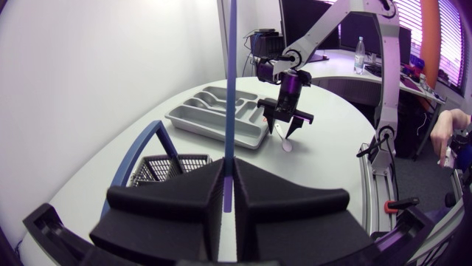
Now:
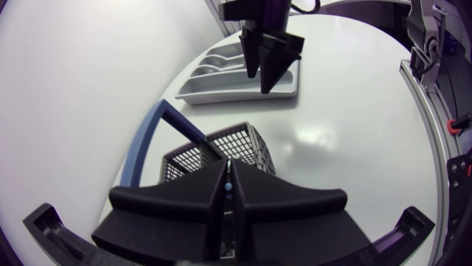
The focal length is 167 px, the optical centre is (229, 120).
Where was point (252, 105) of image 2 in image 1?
[220, 145]
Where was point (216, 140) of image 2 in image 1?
[184, 160]
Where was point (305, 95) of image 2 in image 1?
[265, 152]
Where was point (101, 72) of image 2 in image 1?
[114, 66]
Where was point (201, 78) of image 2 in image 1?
[191, 109]
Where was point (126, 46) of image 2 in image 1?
[142, 54]
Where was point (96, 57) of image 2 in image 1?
[116, 51]
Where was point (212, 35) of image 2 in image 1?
[216, 72]
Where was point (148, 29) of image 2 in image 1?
[165, 46]
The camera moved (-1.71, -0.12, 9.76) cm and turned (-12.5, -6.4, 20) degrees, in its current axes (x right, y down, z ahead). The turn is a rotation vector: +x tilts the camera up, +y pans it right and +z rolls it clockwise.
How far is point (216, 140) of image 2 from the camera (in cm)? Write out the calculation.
Match in image 1: (184, 160)
Lens distortion: small
Corrected for the turn = (184, 160) rotated by (12.5, 6.4, -20) degrees = (214, 132)
Shift in y = 132 − 140 = -8 px, too small to triangulate
Depth ≈ 24.6 cm
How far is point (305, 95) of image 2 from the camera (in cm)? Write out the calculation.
Match in image 1: (265, 152)
Lens distortion: too large to triangulate
Depth ≈ 35.0 cm
